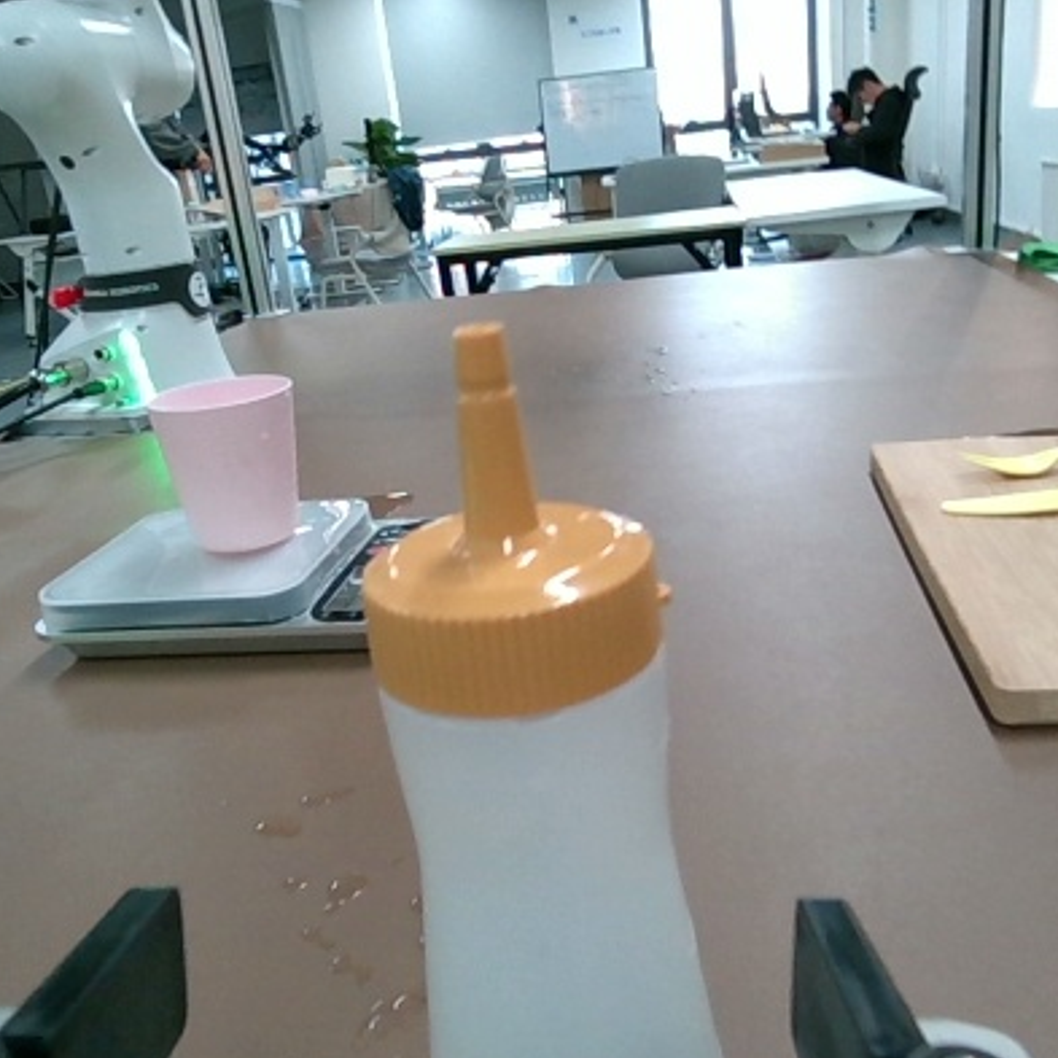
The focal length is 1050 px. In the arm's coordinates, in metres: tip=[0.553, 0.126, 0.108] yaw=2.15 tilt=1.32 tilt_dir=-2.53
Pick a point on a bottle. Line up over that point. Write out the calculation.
Bottle: at (537, 806)
Spot straight below the gripper: below the picture
Offset right in the picture ~ 0.007 m
Offset up in the picture ~ 0.017 m
Picture right, in the arm's axes = (cos(yaw), sin(yaw)) = (cos(2.15), sin(2.15)) = (-0.547, 0.837)
Picture up, in the arm's axes = (-sin(yaw), cos(yaw)) = (-0.837, -0.547)
Move = offset right * picture right + offset up * picture up = 0.007 * (-0.547, 0.837) + 0.017 * (-0.837, -0.547) = (-0.018, -0.003) m
Target = tip + move = (0.553, 0.126) + (-0.018, -0.003) = (0.535, 0.123) m
Length of the move = sqrt((-0.018)**2 + (-0.003)**2) = 0.018 m
Lined up already (within 0.02 m)? 0.018 < 0.02, so yes
